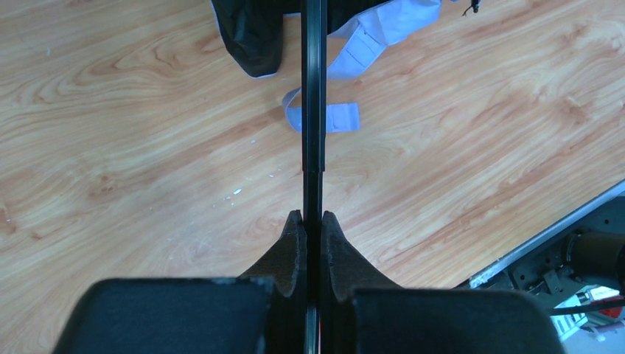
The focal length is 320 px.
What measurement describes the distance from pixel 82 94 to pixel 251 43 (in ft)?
0.56

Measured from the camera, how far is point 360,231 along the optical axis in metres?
0.35

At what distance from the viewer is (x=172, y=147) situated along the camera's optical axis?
31.6 centimetres

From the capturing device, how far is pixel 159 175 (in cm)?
31.3

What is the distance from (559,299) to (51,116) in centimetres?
58.8

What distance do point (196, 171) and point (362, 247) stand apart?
0.632 ft

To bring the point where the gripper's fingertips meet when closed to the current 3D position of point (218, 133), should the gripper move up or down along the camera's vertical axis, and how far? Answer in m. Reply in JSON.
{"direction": "up", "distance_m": 0.065}

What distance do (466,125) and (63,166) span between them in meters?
0.43

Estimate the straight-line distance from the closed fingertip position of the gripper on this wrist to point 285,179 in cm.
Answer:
19.0

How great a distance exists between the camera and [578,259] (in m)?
0.37

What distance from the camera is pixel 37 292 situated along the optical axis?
290mm

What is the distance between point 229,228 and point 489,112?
1.089 feet

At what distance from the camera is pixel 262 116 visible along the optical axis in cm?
33.3

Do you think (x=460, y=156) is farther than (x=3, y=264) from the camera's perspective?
Yes

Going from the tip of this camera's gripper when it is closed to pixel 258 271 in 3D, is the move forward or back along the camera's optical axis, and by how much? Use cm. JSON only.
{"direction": "back", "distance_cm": 6.8}

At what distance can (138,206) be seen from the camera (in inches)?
12.14

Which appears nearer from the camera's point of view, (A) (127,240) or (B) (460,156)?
(A) (127,240)

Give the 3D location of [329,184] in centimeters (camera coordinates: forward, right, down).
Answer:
(34.5, 1.2, 0.5)

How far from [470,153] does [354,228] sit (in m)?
0.17

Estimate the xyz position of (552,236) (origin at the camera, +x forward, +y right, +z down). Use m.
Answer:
(0.394, 0.293, 0.070)

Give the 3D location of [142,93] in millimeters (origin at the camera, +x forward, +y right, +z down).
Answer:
(311, -173, -86)

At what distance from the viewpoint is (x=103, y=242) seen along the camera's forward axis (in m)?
0.30

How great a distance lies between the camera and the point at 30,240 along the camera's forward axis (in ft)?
0.95

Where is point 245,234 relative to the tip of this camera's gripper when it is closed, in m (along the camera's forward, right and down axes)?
(0.177, -0.074, 0.039)

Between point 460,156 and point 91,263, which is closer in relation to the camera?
point 91,263
